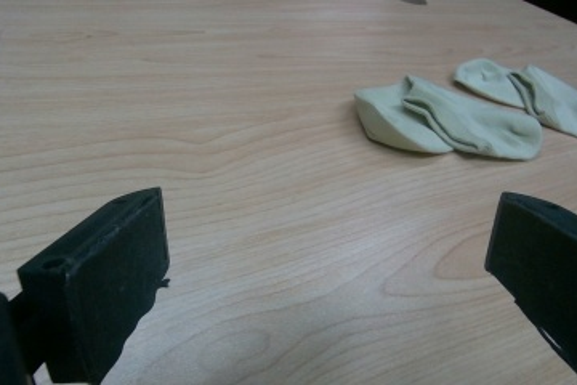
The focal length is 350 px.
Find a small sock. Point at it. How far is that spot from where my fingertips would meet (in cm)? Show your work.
Where the fingertips would meet: pixel (324, 215), depth: about 11.4 cm
Small sock: pixel (484, 130), depth: about 24.9 cm
Forward = object depth - fingertip depth = 24.9 - 11.4 = 13.5 cm
Right of the fingertips: about 12.7 cm
Down from the fingertips: about -5.2 cm
Straight-line distance = sqrt(forward^2 + right^2 + down^2) = sqrt(13.5^2 + 12.7^2 + (-5.2)^2) = 19.3 cm
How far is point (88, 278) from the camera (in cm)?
6.1
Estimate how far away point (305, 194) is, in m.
0.186
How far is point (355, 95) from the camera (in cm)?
23.6
